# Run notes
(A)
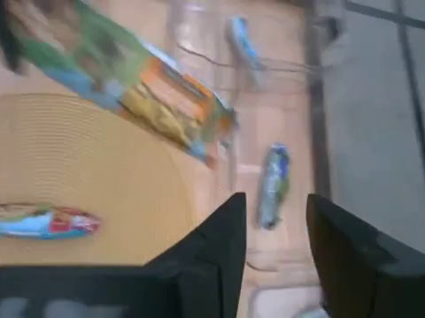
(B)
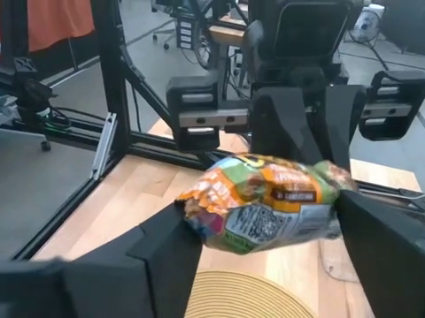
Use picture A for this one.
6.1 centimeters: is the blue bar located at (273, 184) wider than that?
No
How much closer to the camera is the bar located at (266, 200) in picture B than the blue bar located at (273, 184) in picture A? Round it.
30 centimeters
